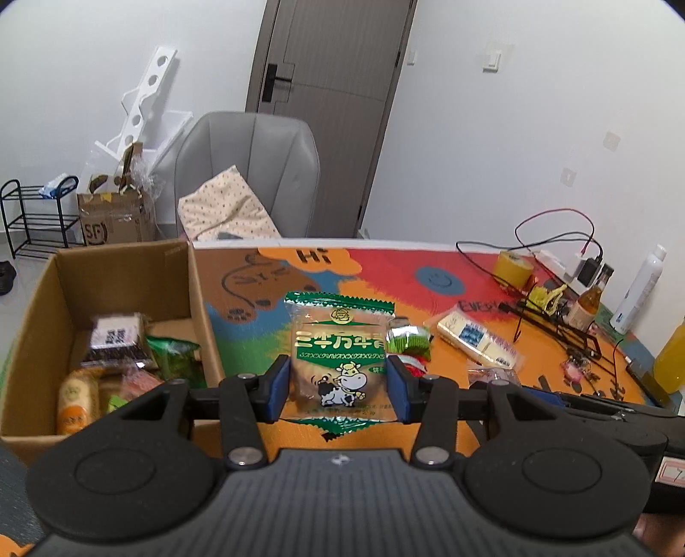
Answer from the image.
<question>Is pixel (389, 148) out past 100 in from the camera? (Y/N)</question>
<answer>N.</answer>
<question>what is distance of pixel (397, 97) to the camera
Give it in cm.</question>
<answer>~172.1 cm.</answer>
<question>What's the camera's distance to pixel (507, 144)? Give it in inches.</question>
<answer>~39.5 in.</answer>
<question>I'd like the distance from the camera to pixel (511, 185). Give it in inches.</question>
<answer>~39.9 in.</answer>
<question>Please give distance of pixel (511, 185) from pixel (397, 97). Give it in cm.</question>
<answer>~110.7 cm.</answer>
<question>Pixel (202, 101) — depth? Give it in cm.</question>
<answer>~146.5 cm.</answer>
